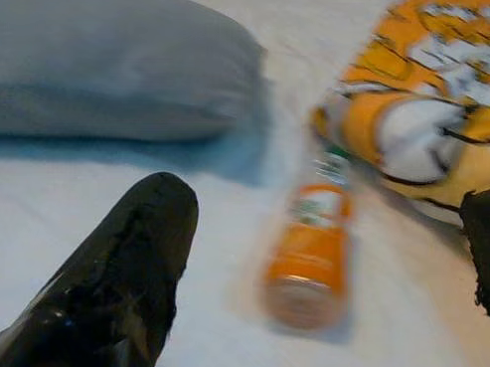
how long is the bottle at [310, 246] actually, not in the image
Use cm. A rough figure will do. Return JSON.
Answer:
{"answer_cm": 11}
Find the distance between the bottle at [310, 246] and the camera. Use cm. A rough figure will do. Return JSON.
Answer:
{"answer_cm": 27}
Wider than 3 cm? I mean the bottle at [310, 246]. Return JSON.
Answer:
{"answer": true}
